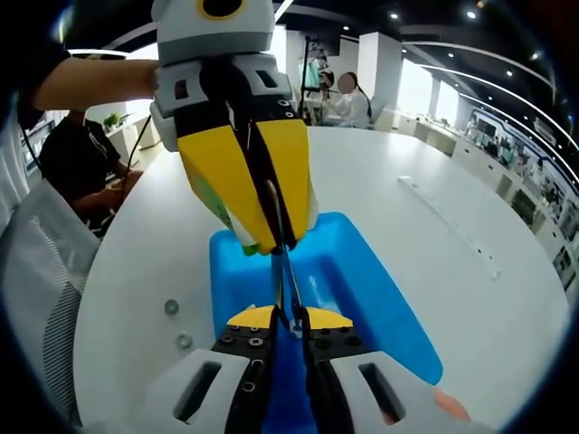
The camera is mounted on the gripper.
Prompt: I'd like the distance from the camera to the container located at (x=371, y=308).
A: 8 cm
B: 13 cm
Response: B

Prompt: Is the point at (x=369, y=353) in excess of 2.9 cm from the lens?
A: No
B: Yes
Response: B

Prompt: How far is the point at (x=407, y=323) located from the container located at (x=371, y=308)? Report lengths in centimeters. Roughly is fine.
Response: 4 cm

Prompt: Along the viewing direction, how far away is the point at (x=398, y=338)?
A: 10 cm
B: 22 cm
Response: A

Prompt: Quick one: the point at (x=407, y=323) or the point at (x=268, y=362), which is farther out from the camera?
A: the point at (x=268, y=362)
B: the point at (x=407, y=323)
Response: B

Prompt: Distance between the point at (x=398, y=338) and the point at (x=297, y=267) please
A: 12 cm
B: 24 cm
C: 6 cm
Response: A

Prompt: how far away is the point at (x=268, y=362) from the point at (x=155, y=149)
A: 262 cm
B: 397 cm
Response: B

